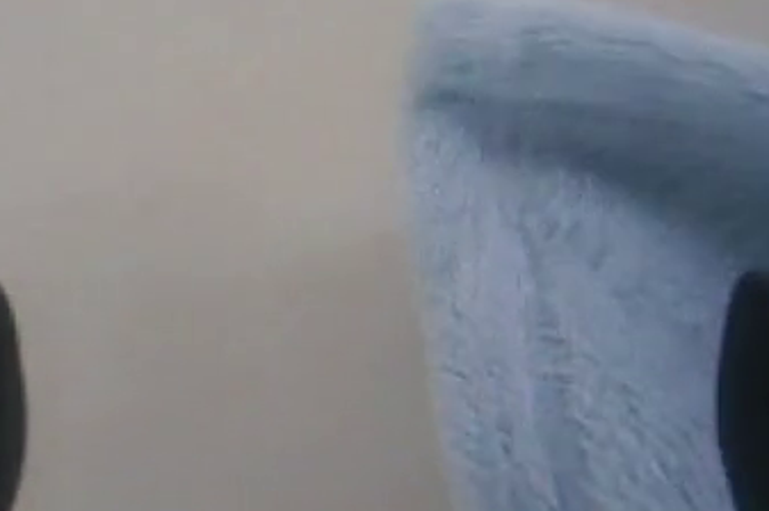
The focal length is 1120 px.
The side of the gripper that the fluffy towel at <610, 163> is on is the right.
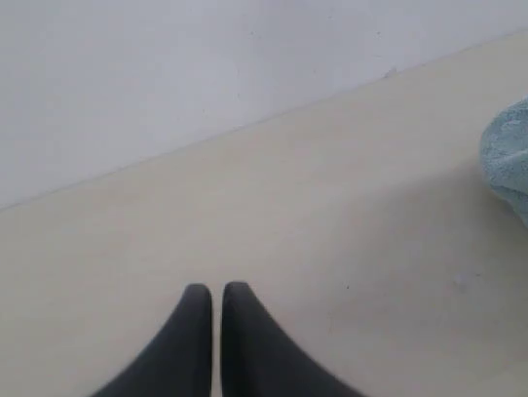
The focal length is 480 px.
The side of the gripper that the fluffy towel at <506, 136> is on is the right.
